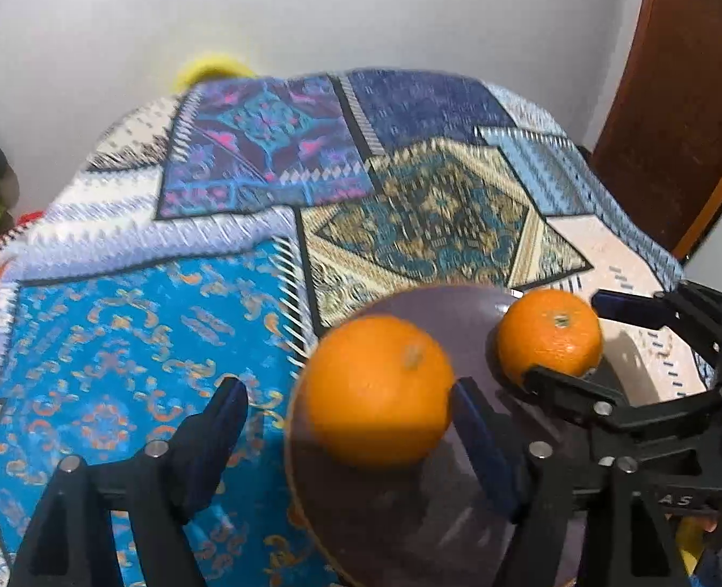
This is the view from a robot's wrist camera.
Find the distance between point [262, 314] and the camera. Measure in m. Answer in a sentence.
The distance from the camera to point [262, 314] comes out to 0.188 meters.
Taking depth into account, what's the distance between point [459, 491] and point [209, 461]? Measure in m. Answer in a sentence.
The estimated distance from point [209, 461] to point [459, 491] is 0.118 meters.
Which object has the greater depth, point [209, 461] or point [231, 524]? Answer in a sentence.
As for point [209, 461] and point [231, 524], the farther away is point [231, 524].
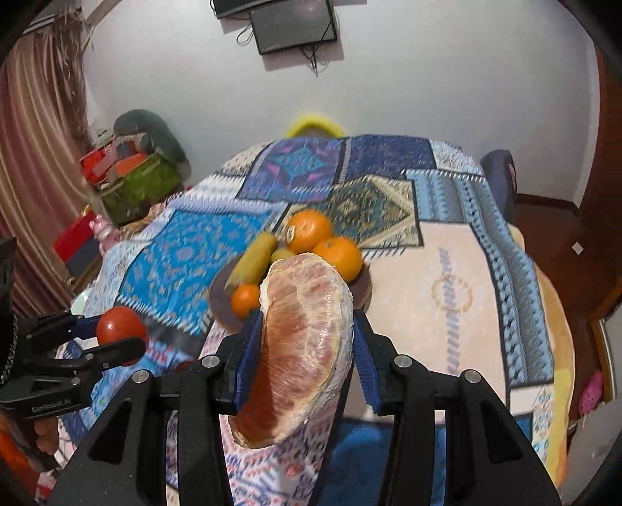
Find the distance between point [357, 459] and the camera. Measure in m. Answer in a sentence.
The distance from the camera to point [357, 459] comes out to 0.146 meters.
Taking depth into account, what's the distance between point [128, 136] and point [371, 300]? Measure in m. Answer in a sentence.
The estimated distance from point [371, 300] to point [128, 136] is 1.733 meters.
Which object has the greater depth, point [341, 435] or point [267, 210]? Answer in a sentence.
As for point [341, 435] and point [267, 210], the farther away is point [267, 210].
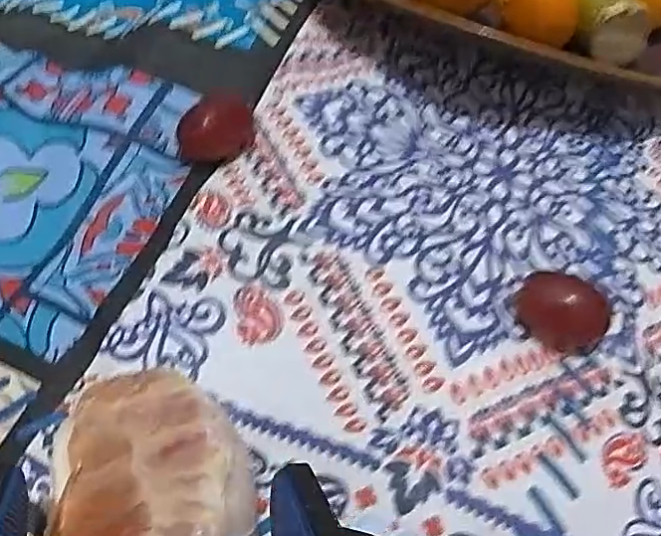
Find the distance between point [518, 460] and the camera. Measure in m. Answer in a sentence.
The distance from the camera to point [518, 460] comes out to 0.144 meters.
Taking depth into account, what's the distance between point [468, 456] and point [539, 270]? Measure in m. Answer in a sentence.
The estimated distance from point [539, 270] to point [468, 456] is 0.064 meters.
